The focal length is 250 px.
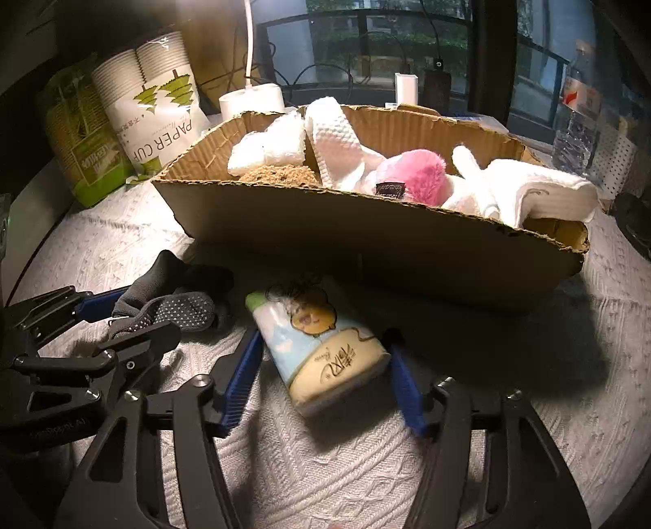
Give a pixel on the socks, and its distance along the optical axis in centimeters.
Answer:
(175, 309), 13.7 centimeters

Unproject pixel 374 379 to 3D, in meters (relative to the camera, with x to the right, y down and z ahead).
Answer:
(0.026, 0.056, 0.113)

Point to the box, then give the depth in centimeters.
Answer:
[366,240], 11.0 centimeters

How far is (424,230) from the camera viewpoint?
0.299ft

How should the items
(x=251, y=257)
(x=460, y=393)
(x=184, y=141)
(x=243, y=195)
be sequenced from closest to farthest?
(x=460, y=393) → (x=243, y=195) → (x=251, y=257) → (x=184, y=141)

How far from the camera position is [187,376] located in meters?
0.121

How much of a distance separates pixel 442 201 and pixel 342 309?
0.247 feet

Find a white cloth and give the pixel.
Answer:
[536, 191]

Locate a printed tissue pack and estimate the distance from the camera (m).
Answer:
(321, 349), 0.102 m

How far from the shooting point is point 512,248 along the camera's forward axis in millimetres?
79

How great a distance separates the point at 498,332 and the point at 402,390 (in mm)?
78

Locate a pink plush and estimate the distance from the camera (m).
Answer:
(414,174), 0.117 m

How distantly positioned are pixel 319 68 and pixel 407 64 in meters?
0.219

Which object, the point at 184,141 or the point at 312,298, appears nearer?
the point at 312,298

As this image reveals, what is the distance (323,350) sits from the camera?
102 millimetres

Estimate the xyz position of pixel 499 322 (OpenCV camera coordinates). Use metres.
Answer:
(0.105, 0.033, 0.118)

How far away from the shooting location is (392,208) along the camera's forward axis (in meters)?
0.088

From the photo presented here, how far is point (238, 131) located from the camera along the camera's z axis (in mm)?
207

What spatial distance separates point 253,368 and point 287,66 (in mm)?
515

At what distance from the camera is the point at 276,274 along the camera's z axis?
160 millimetres

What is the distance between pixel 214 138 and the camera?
18.5 centimetres

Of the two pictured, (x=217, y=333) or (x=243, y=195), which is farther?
(x=217, y=333)
